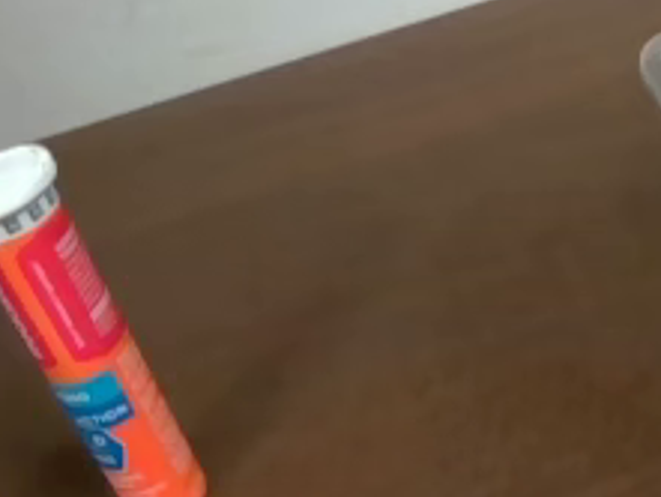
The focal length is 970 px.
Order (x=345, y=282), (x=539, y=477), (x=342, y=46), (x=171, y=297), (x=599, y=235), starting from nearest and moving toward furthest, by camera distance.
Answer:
1. (x=539, y=477)
2. (x=599, y=235)
3. (x=345, y=282)
4. (x=171, y=297)
5. (x=342, y=46)

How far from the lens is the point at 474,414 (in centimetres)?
33.7

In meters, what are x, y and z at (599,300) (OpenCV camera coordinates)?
(0.102, 0.020, 0.362)

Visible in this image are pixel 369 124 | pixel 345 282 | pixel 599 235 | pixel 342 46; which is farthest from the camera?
pixel 342 46

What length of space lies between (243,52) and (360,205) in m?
0.205

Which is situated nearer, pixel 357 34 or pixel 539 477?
pixel 539 477

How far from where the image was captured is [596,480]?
300 millimetres

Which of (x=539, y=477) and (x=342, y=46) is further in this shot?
(x=342, y=46)

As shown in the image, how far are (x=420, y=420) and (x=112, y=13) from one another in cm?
37.3

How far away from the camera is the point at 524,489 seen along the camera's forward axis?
307 millimetres

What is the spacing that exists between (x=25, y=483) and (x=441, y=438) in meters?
0.159

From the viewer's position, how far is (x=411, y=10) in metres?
0.620

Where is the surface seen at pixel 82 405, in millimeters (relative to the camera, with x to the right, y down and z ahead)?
(-74, 47, 307)

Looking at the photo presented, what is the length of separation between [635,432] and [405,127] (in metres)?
0.245

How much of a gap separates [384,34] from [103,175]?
197mm

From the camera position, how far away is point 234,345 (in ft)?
1.341

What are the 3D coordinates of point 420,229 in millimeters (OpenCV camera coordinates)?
(41, -9, 436)

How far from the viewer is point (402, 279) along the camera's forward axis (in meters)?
0.409

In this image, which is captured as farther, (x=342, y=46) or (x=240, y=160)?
(x=342, y=46)

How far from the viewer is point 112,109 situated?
2.110 ft

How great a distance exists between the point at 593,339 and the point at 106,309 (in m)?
0.169

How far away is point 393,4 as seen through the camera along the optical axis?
24.29 inches

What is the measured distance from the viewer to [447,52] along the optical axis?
1.879 feet
